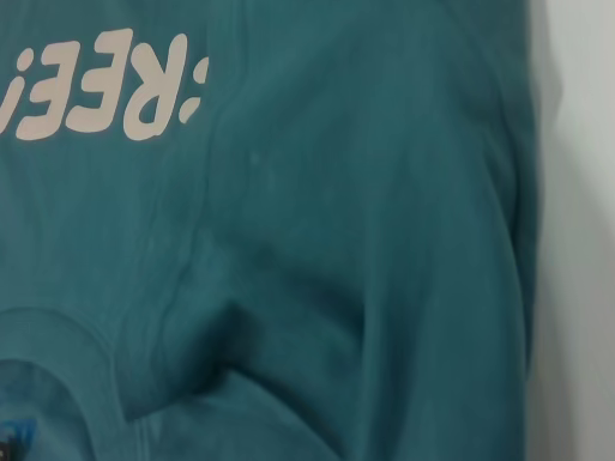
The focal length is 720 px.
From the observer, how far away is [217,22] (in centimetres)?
32.0

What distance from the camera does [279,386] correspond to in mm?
242

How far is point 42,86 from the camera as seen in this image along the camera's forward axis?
1.257 ft

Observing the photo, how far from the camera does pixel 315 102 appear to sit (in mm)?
272

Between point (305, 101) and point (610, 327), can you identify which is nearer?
point (610, 327)

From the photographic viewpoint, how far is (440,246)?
21.6 centimetres

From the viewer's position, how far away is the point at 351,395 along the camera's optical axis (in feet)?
0.747

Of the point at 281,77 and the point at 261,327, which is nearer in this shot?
the point at 261,327

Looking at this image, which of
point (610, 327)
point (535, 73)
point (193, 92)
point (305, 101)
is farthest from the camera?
point (193, 92)

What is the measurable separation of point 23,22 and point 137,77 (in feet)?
0.391

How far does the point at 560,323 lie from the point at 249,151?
13.2cm

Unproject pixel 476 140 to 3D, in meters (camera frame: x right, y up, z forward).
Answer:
(0.051, 0.027, 0.220)

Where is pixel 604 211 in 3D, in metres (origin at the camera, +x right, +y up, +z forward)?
(0.084, 0.006, 0.208)

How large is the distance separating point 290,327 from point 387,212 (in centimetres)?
5.0

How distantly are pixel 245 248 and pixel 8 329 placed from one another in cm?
14.7

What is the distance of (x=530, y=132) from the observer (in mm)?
221

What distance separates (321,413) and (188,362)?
4.9 cm

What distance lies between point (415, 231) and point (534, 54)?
70 millimetres

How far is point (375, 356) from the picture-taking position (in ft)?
0.712

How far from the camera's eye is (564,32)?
0.230 metres

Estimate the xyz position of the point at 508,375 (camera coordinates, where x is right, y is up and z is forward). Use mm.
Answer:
(54, -39, 197)

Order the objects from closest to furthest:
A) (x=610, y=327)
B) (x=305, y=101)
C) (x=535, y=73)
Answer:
(x=610, y=327) < (x=535, y=73) < (x=305, y=101)

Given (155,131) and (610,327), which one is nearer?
(610,327)
